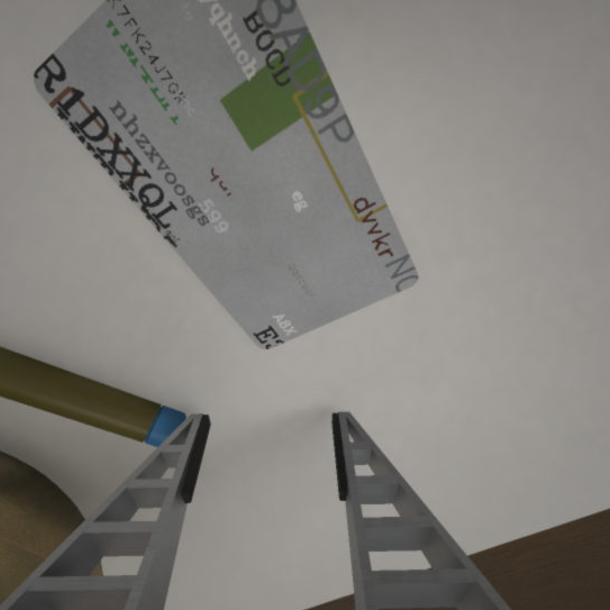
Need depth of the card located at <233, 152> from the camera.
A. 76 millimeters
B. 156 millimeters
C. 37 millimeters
A.
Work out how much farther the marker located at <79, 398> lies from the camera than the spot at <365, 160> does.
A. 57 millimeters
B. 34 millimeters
B.
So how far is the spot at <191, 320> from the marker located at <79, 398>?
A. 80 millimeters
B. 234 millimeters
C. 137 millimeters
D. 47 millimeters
D.
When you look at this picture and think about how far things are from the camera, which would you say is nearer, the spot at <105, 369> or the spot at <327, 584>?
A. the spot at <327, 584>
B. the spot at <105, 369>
B.
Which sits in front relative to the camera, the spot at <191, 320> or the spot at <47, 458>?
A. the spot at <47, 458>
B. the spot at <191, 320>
B.
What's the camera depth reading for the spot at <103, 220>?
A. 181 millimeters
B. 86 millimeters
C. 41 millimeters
B.
